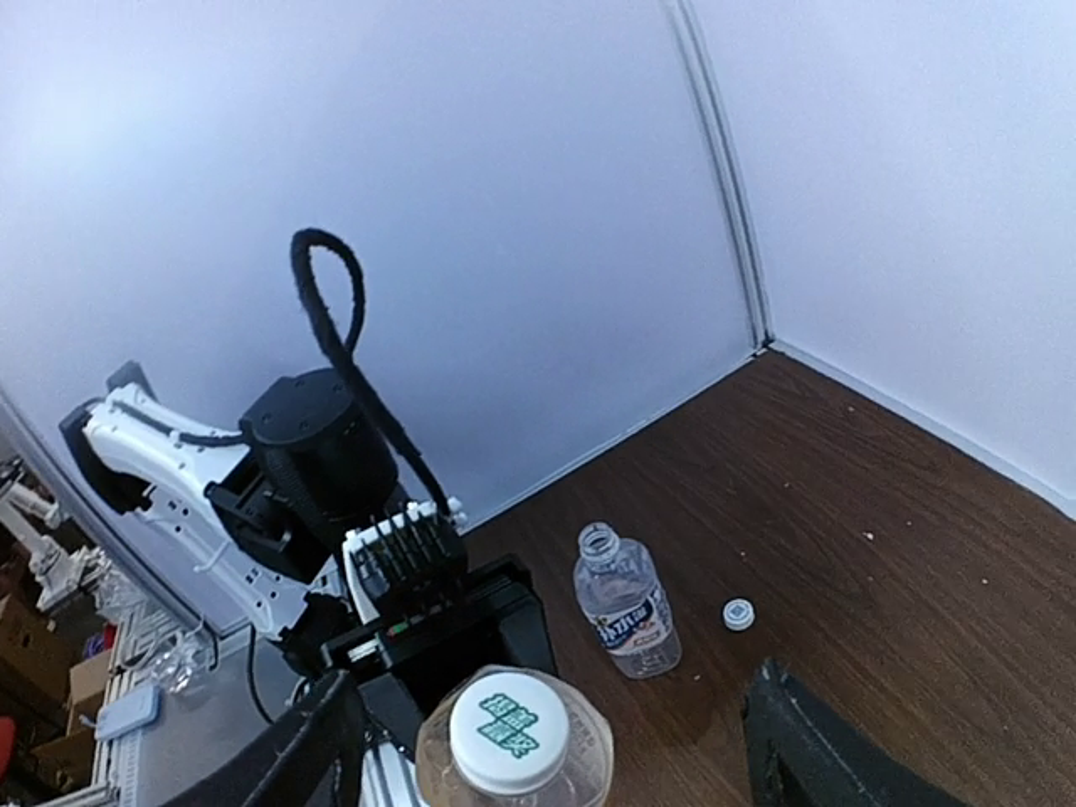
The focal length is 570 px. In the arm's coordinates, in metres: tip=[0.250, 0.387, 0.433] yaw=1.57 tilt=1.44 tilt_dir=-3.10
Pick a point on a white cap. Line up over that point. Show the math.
White cap: at (510, 732)
Spot straight below the gripper: below the image
Offset right in the image ≈ -0.023 m
Offset up in the image ≈ 0.012 m
Image right, in the arm's axes = (cos(yaw), sin(yaw)) = (cos(1.57), sin(1.57)) = (0.001, 1.000)
Image up, in the arm's axes = (-sin(yaw), cos(yaw)) = (-1.000, 0.001)
Move = offset right * image right + offset up * image up = -0.023 * (0.001, 1.000) + 0.012 * (-1.000, 0.001) = (-0.012, -0.023) m
Target = tip + move = (0.250, 0.387) + (-0.012, -0.023) = (0.238, 0.364) m
Length of the move = sqrt((-0.012)^2 + (-0.023)^2) = 0.026 m
Lined up before the move (within 0.02 m)? 0.026 >= 0.02, so no
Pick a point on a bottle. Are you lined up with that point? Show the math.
Bottle: at (617, 589)
Spot straight below the gripper: below the image
Offset right in the image ≈ -0.035 m
Offset up in the image ≈ 0.238 m
Image right, in the arm's axes = (cos(yaw), sin(yaw)) = (cos(1.57), sin(1.57)) = (0.001, 1.000)
Image up, in the arm's axes = (-sin(yaw), cos(yaw)) = (-1.000, 0.001)
Move = offset right * image right + offset up * image up = -0.035 * (0.001, 1.000) + 0.238 * (-1.000, 0.001) = (-0.238, -0.035) m
Target = tip + move = (0.250, 0.387) + (-0.238, -0.035) = (0.012, 0.352) m
Length of the move = sqrt((-0.238)^2 + (-0.035)^2) = 0.241 m
Lined up (within 0.02 m)? 0.241 >= 0.02, so no
